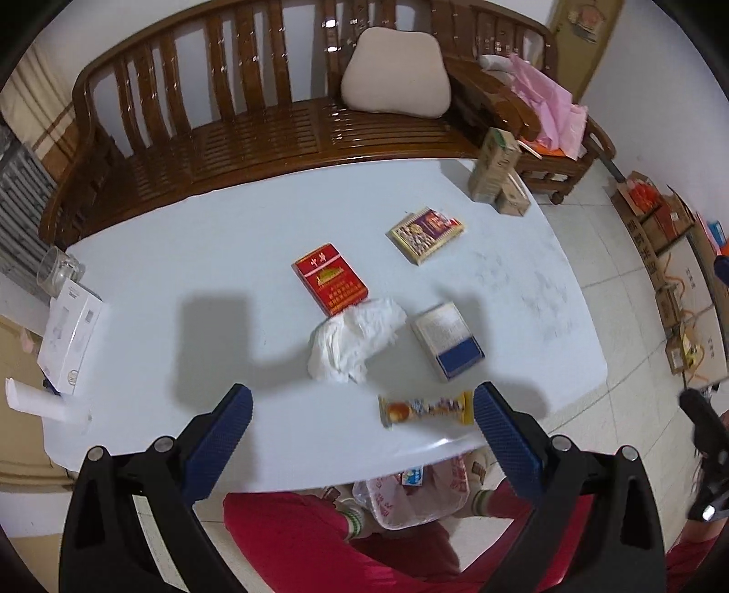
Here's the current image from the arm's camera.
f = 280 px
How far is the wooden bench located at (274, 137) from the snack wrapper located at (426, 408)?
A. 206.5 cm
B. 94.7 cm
B

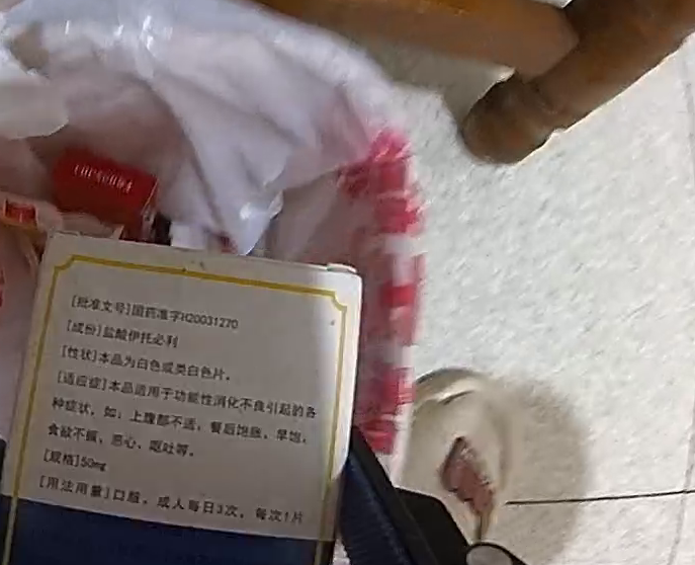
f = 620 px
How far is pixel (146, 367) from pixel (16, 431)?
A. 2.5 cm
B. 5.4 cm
A

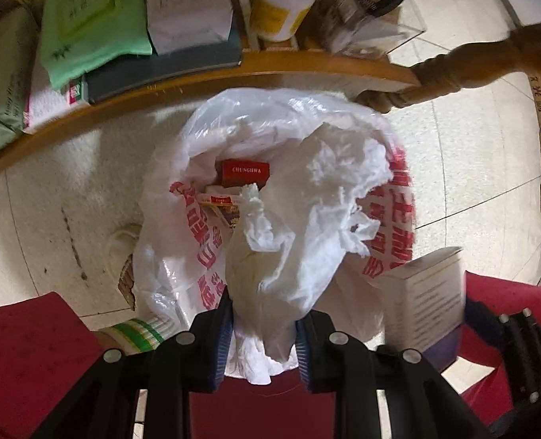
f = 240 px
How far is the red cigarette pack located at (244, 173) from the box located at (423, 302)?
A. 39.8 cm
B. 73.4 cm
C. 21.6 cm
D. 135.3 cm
C

